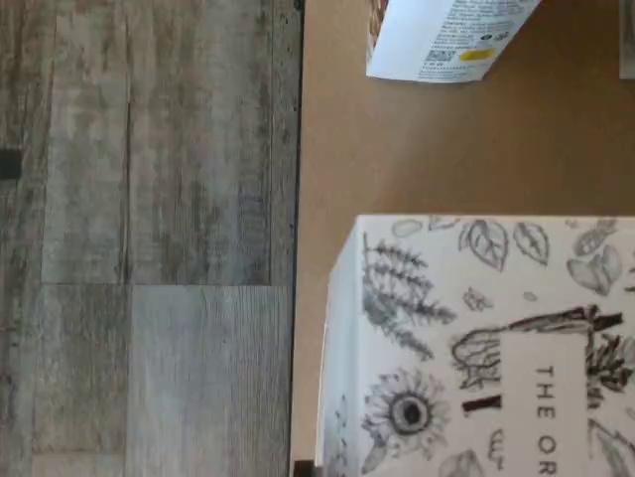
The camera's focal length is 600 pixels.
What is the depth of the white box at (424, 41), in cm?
25.5
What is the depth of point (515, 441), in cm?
10.3
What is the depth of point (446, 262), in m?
0.11
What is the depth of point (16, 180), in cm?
36.2
